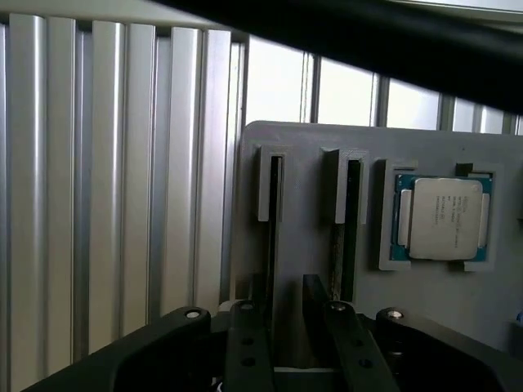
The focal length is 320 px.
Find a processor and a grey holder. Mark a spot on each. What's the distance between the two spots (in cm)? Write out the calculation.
Processor: at (441, 217), depth ≈ 16.3 cm
Grey holder: at (310, 147), depth ≈ 17.1 cm
Offset across the image ≈ 7.6 cm
Depth offset = 17.1 - 16.3 = 0.8 cm
Total distance = √(offset across the image² + depth offset²) = √(7.6² + 0.8²) = 7.6 cm
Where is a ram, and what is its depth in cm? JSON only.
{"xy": [274, 229], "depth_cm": 16.6}
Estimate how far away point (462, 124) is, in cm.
18.3
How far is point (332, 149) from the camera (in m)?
0.172
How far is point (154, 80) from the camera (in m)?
0.169
